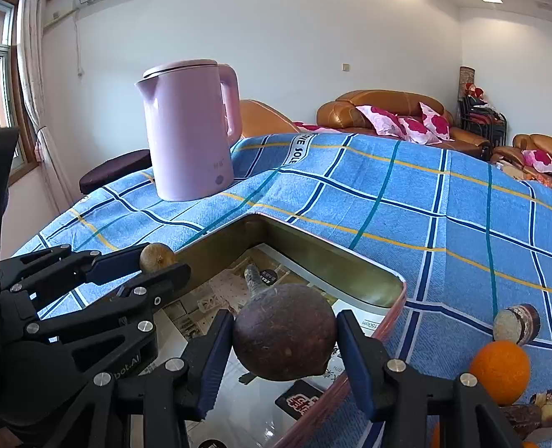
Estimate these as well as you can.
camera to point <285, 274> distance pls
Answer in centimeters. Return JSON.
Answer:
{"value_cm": 21.6}
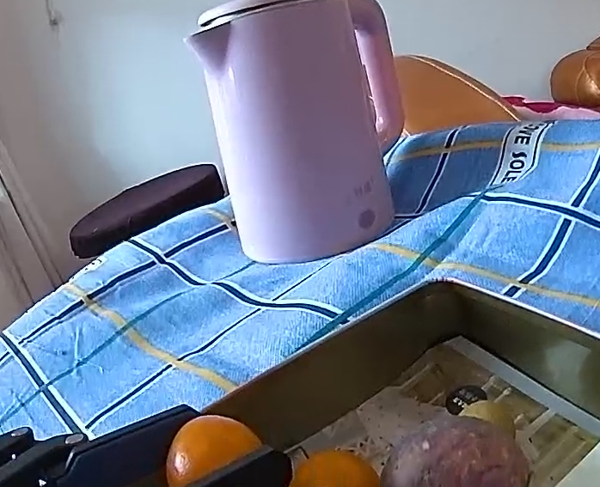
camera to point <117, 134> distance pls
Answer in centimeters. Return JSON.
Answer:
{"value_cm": 219.4}
